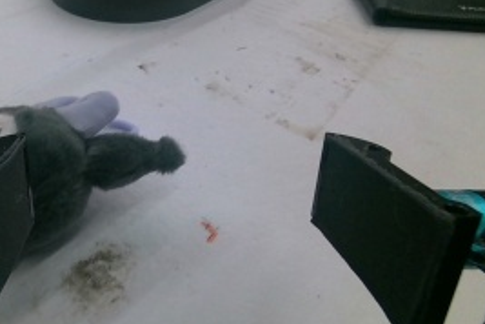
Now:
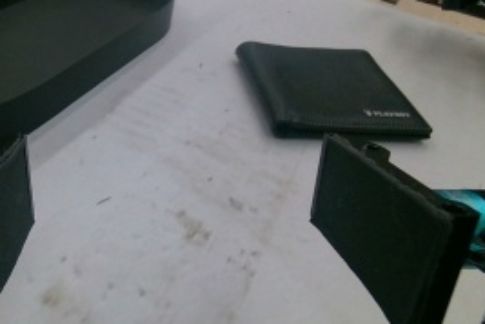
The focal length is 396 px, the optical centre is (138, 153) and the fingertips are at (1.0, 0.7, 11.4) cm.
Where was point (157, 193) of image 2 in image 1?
[280, 47]
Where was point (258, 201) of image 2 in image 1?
[359, 56]
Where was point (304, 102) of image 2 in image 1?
[404, 0]
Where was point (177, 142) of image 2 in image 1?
[294, 23]
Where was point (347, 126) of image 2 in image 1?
[442, 16]
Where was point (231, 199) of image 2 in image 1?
[337, 54]
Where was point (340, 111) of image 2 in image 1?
[436, 6]
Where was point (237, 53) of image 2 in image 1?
out of view
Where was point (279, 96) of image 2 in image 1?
out of view
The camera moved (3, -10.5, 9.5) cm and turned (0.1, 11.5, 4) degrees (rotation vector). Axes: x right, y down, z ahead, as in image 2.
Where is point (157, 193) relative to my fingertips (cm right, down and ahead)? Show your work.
Same point in image 1: (280, 47)
Lens distortion: small
Without the rotation = (280, 47) rotated by (-0.1, -11.5, -4) degrees = (188, 46)
Disparity in y = 46 - 193 = -147 px
Pixels from centre = 46 - 153 = -107 px
Depth = (focal length * move down - pixels from centre * move ahead) / disparity = (396 * (-10.5) - (-107) * 9.5) / (-147) = (-4158 - (-1016.5)) / (-147) = -3141.5 / (-147) = 21.4 cm
Right of the camera = (x - centre x) * depth / focal length = (157 - 138) * 21.4 / 396 = 1.0 cm
Down from the camera = (y - centre y) * depth / focal length = (193 - 153) * 21.4 / 396 = 2.2 cm
Offset = (right, down, depth) - fingertips = (1.0, 2.2, 21.4) - (1.0, 0.7, 11.4) = (0.0, 1.5, 10.0) cm
Between the fingers? no
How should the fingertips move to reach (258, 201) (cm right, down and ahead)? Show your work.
Same point in image 1: (359, 56)
Lens distortion: small
Without the rotation = (359, 56) rotated by (-0.1, -11.5, -4) degrees = (258, 53)
Disparity in y = 53 - 201 = -148 px
Pixels from centre = 53 - 153 = -100 px
Depth = (focal length * move down - pixels from centre * move ahead) / disparity = (396 * (-10.5) - (-100) * 9.5) / (-148) = (-4158 - (-950)) / (-148) = -3208 / (-148) = 21.7 cm
Right of the camera = (x - centre x) * depth / focal length = (258 - 138) * 21.7 / 396 = 6.6 cm
Down from the camera = (y - centre y) * depth / focal length = (201 - 153) * 21.7 / 396 = 2.6 cm
Offset = (right, down, depth) - fingertips = (6.6, 2.6, 21.7) - (1.0, 0.7, 11.4) = (5.6, 1.9, 10.3) cm
Between the fingers? no
